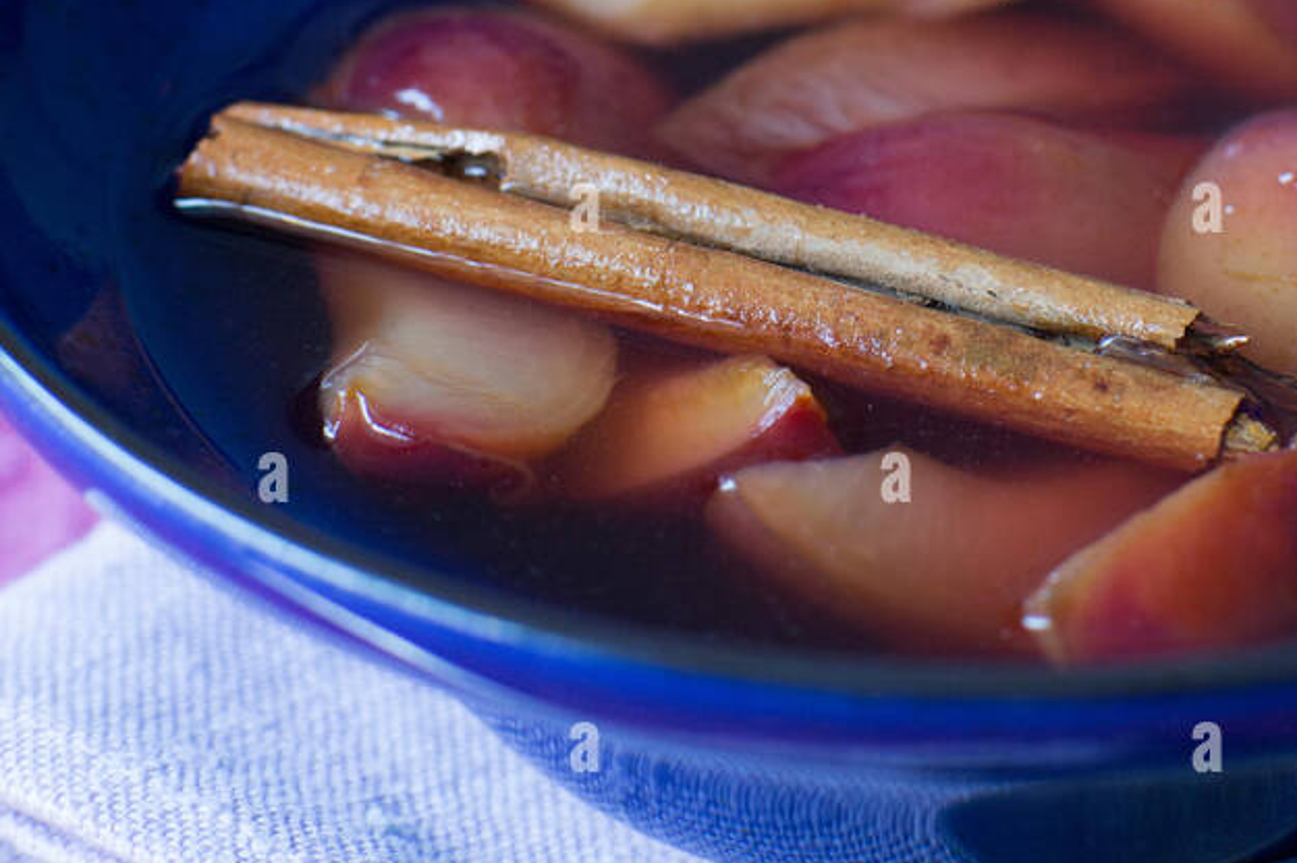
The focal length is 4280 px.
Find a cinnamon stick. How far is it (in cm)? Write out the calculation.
Pixel: (714, 293)
Endpoints: (194, 154), (1266, 438)
Apparent size = √((1266 - 194)² + (438 - 154)²) = 1109 px
Physical size ≈ 8.1 cm
Depth = focal length × physical size / apparent size = 4280 × 8.1 / 1109 = 31.3 cm
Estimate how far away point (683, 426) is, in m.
0.305
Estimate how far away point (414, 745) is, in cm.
31.9
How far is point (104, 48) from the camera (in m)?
0.331
